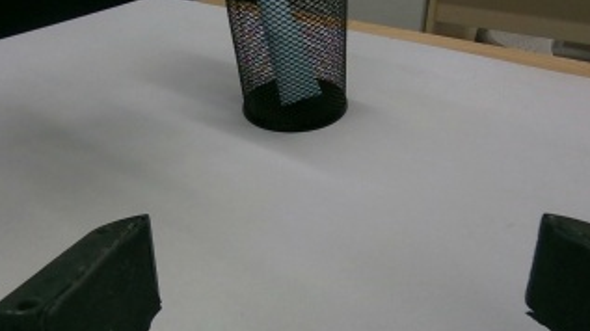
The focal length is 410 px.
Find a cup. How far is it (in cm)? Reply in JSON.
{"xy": [321, 60], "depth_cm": 27.0}
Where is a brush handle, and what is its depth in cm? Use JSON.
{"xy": [283, 51], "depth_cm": 25.9}
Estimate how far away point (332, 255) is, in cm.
20.4
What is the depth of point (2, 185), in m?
0.261
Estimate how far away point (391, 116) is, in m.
0.308
